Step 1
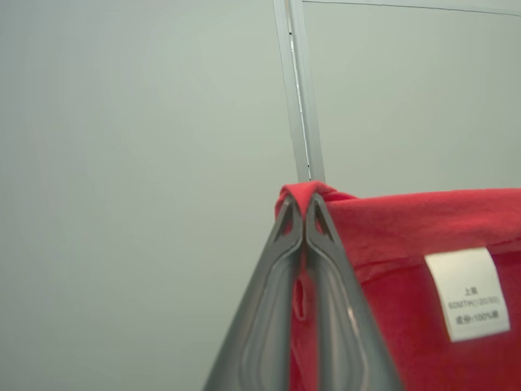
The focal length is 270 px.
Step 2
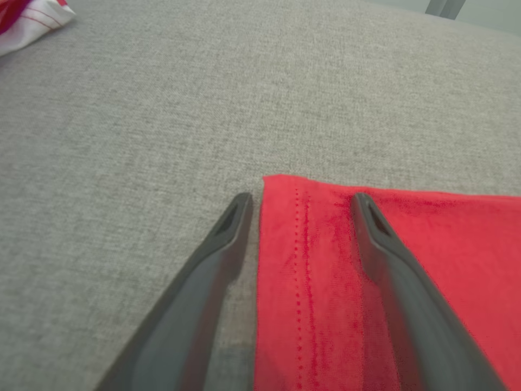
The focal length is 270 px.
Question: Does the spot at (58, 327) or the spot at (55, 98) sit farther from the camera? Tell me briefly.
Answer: That would be the spot at (55, 98).

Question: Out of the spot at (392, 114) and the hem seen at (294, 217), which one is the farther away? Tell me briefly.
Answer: It would be the spot at (392, 114).

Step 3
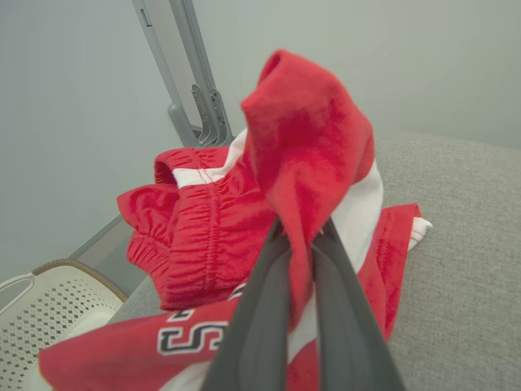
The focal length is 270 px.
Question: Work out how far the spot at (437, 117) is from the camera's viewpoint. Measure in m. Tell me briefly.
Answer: Approximately 0.487 m.

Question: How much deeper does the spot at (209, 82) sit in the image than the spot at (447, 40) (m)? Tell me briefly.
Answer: Roughly 0.322 m farther from the camera.

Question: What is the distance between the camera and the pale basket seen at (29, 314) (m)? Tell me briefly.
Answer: 0.531 m.

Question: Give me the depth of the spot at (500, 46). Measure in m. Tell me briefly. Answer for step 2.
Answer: It's roughly 0.180 m from the lens.

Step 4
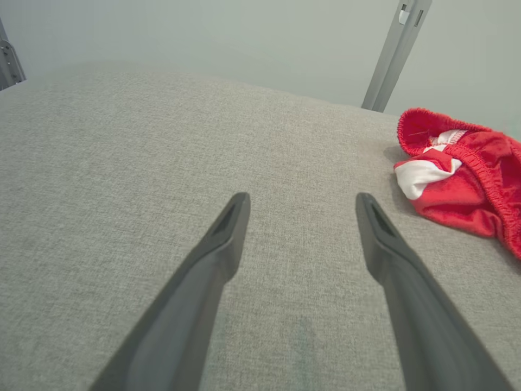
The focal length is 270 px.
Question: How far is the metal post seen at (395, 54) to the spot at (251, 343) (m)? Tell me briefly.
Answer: Roughly 0.705 m in a straight line.

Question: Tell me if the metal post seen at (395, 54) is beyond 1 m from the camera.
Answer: No.

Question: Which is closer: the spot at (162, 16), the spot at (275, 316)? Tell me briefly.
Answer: The spot at (275, 316) is closer.

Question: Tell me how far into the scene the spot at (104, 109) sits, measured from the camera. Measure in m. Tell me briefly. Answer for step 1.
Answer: Maybe 0.616 m.

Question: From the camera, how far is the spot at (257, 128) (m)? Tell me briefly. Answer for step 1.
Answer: Estimated at 0.655 m.

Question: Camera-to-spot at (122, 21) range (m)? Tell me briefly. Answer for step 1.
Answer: It's 0.616 m away.

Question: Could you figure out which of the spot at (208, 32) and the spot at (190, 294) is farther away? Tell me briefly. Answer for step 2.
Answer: It would be the spot at (208, 32).

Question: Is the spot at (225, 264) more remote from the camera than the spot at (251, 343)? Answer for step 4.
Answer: No.

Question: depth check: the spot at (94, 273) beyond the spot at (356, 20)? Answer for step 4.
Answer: No.

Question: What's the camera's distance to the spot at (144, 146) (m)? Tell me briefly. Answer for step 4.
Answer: Maybe 0.246 m.

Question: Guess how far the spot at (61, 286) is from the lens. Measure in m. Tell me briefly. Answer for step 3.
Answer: About 0.536 m.

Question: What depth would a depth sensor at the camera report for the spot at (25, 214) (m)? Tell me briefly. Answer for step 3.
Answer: Approximately 0.534 m.

